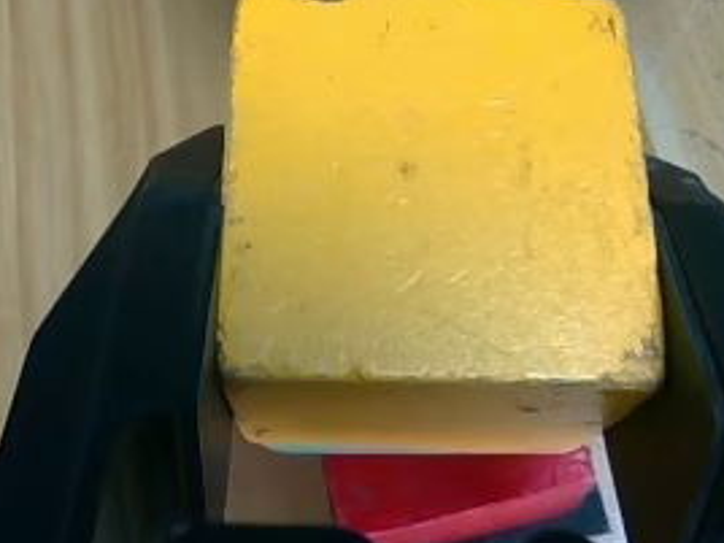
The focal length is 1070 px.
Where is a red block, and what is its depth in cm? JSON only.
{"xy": [411, 503], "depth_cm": 15.0}
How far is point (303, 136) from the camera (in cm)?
9.4
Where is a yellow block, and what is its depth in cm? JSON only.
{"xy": [436, 287], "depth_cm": 8.8}
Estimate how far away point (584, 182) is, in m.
0.093
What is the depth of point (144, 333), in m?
0.084
